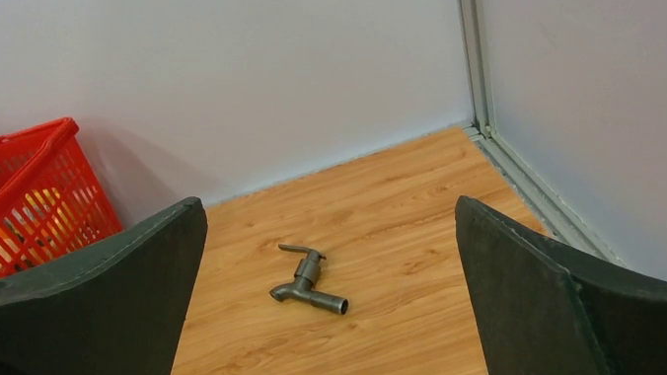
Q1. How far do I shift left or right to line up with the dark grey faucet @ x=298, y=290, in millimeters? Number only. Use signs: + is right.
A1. -35

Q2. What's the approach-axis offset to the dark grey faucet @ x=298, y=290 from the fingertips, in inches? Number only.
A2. 5.0

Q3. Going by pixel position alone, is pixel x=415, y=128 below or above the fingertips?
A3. above

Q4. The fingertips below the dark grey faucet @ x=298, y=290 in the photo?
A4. no

